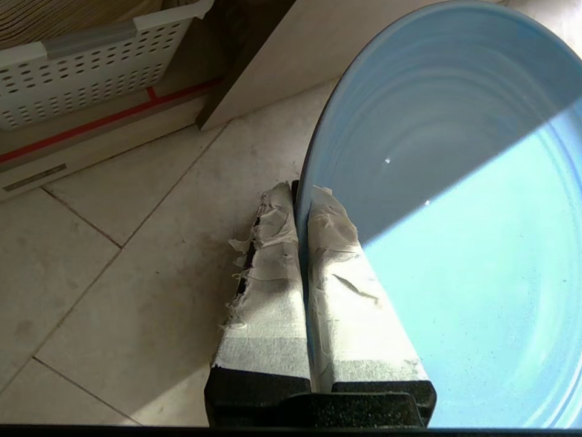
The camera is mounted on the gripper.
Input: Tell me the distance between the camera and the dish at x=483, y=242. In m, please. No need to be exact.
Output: 0.18
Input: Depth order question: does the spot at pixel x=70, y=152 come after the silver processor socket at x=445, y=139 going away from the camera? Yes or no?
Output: can't see any silver processor socket
